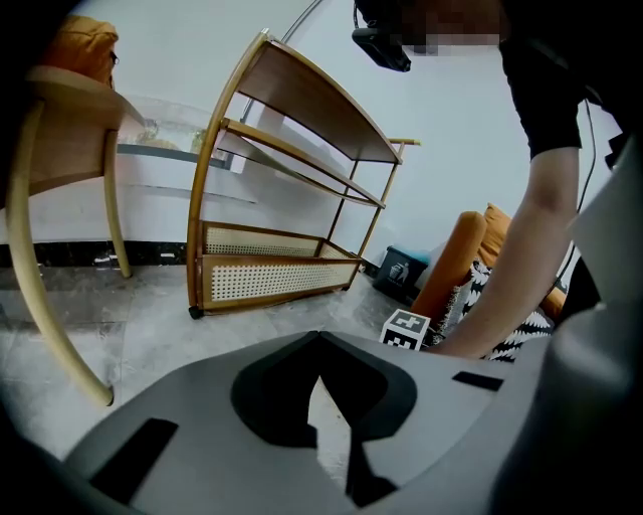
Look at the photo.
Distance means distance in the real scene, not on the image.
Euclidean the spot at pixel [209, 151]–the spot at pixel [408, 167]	131 cm
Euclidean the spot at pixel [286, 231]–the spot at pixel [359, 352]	71 cm
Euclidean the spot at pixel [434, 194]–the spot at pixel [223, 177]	128 cm
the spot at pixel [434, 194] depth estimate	91 cm
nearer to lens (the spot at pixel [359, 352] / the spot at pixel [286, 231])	the spot at pixel [359, 352]
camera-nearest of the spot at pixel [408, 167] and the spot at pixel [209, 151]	the spot at pixel [209, 151]
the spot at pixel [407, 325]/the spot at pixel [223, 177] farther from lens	the spot at pixel [223, 177]
